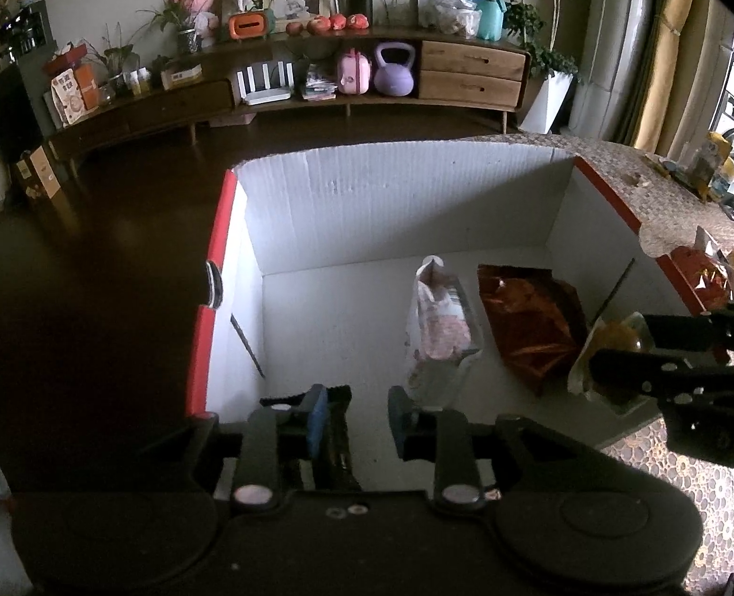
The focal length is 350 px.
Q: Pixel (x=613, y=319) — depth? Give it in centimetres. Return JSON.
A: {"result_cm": 23.3}
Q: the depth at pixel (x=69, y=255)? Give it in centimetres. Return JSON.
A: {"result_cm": 109.2}
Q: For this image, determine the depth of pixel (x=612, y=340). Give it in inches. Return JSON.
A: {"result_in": 5.8}
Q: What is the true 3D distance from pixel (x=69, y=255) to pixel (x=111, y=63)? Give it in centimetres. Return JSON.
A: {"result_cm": 115.6}
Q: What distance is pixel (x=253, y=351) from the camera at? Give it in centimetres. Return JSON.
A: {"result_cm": 21.4}
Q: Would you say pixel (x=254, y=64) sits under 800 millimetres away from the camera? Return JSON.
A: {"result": false}
